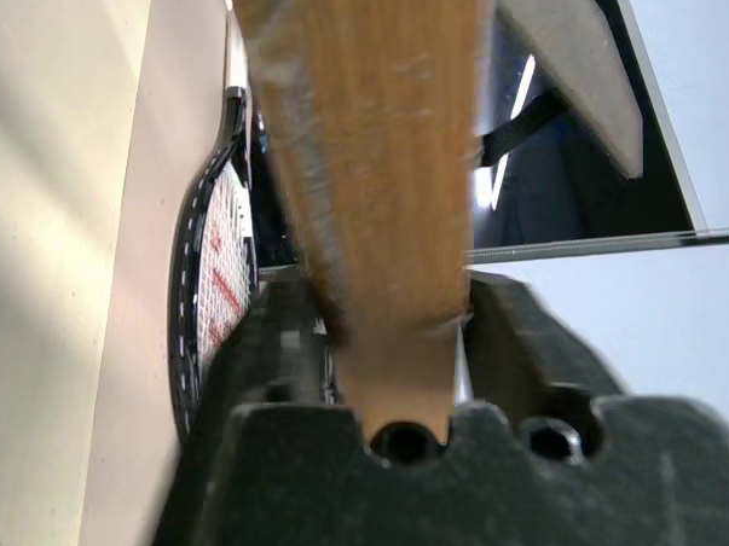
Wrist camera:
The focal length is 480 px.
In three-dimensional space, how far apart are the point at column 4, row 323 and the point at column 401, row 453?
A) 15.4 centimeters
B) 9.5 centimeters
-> A
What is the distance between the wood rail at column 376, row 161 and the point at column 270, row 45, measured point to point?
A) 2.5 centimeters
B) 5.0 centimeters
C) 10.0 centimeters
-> A
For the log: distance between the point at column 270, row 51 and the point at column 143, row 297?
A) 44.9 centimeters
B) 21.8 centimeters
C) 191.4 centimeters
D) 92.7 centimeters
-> B
